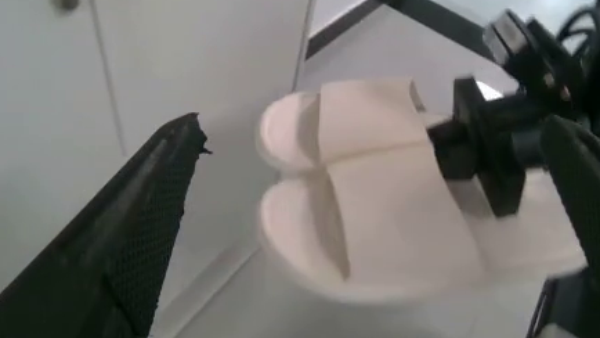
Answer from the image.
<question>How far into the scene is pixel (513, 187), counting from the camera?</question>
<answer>Approx. 12.0 inches</answer>
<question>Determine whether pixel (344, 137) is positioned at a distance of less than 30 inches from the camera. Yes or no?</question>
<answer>Yes</answer>
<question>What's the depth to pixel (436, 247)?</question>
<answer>Approx. 11.9 inches</answer>
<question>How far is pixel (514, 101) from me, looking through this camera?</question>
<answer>Approx. 11.7 inches</answer>
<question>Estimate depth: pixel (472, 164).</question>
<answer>Approx. 12.7 inches</answer>
